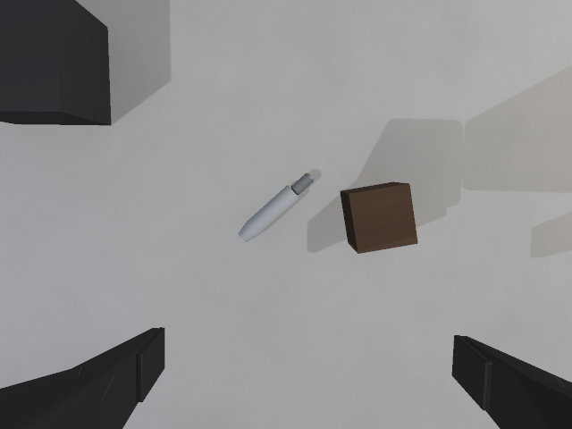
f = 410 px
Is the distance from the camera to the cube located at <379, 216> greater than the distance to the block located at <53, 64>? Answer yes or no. yes
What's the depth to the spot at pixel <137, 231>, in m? approx. 0.198 m
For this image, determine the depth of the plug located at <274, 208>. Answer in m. approx. 0.189 m
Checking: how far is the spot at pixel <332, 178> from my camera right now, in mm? approx. 197 mm
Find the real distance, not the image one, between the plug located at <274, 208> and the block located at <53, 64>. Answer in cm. approx. 10.3 cm
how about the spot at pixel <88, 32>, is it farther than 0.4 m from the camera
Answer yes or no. no
